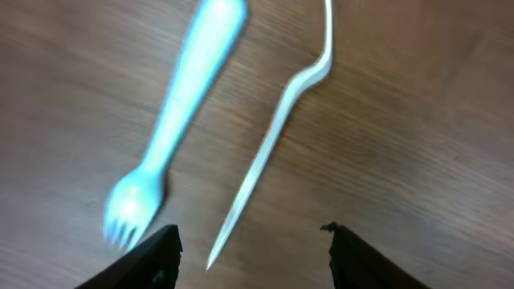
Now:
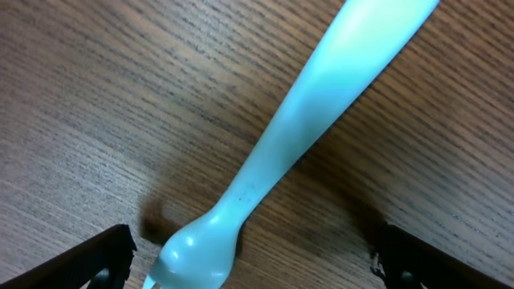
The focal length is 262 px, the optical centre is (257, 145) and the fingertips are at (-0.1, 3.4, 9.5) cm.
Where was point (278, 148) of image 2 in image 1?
[175, 116]
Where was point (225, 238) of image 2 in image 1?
[155, 179]
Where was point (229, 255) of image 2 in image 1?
[157, 192]
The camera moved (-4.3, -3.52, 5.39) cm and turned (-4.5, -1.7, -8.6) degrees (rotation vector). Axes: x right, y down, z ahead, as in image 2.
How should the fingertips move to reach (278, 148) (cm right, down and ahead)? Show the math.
In image 1: (175, 116)
Lens distortion: small
Without the rotation = (175, 116) rotated by (4.5, 1.7, 8.6) degrees = (189, 84)
Parallax in x = 189 - 278 = -89 px
Pixels from centre = 189 - 257 = -68 px
Depth = (focal length * move right - pixels from centre * move ahead) / parallax = (262 * (-4.3) - (-68) * 5.39) / (-89) = (-1126.6 - (-366.52)) / (-89) = -760.08 / (-89) = 8.5 cm
Right of the camera = (x - centre x) * depth / focal length = (278 - 257) * 8.5 / 262 = 0.7 cm
Down from the camera = (y - centre y) * depth / focal length = (148 - 145) * 8.5 / 262 = 0.1 cm
From the fingertips = (right, down, depth) - fingertips = (0.7, 0.1, 8.5) - (-0.1, 3.4, 9.5) = (0.8, -3.3, -1.0) cm
Would closing now pinch that exact spot? no
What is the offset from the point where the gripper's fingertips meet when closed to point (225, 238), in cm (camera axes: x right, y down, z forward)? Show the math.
In image 1: (155, 179)
Lens distortion: small
Without the rotation = (155, 179) rotated by (4.5, 1.7, 8.6) degrees = (162, 143)
Parallax in y = 143 - 238 = -95 px
Pixels from centre = 143 - 145 = -2 px
Depth = (focal length * move down - pixels from centre * move ahead) / parallax = (262 * (-3.52) - (-2) * 5.39) / (-95) = (-922.24 - (-10.78)) / (-95) = -911.46 / (-95) = 9.6 cm
Right of the camera = (x - centre x) * depth / focal length = (225 - 257) * 9.6 / 262 = -1.2 cm
Down from the camera = (y - centre y) * depth / focal length = (238 - 145) * 9.6 / 262 = 3.4 cm
From the fingertips = (right, down, depth) - fingertips = (-1.2, 3.4, 9.6) - (-0.1, 3.4, 9.5) = (-1.1, 0.0, 0.1) cm
Would closing now pinch that exact spot? yes
